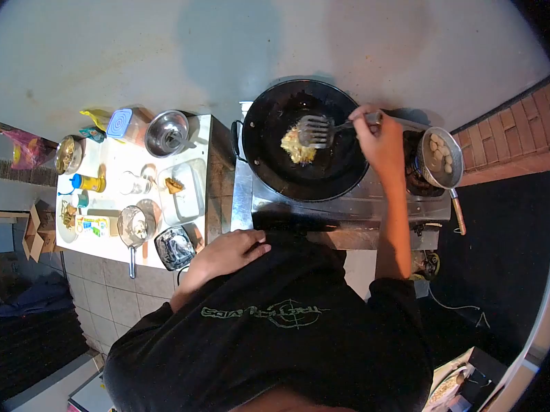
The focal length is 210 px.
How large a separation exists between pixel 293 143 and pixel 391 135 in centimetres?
31.0

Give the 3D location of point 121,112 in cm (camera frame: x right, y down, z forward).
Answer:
(-52.7, -32.7, 53.5)

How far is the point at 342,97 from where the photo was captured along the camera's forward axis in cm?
49.8

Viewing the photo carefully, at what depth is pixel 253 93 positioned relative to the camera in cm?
60.6

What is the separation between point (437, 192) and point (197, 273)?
28.48 inches

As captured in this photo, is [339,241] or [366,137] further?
[339,241]

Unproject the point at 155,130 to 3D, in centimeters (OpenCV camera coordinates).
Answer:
(-46.3, -29.7, 69.2)

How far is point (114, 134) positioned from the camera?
543 millimetres

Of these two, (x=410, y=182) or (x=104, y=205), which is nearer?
(x=410, y=182)

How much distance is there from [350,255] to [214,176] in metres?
1.106

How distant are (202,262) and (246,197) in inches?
15.61

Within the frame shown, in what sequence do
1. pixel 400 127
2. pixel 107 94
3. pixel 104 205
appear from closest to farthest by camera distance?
pixel 400 127 → pixel 107 94 → pixel 104 205

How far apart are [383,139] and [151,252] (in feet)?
2.737

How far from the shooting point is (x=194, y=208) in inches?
29.07

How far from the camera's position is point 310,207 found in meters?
0.570

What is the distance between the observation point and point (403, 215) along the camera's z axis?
0.971 feet

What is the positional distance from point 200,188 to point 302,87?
0.468 meters

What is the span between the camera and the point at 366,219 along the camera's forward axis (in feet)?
1.972

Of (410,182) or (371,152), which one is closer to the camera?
(371,152)

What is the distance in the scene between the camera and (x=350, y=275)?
4.661ft

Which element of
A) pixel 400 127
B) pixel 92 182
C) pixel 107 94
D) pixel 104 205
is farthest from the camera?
pixel 104 205

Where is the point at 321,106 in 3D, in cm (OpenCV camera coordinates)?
(12.8, -26.3, 51.1)

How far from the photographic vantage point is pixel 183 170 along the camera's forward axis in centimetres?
71.2
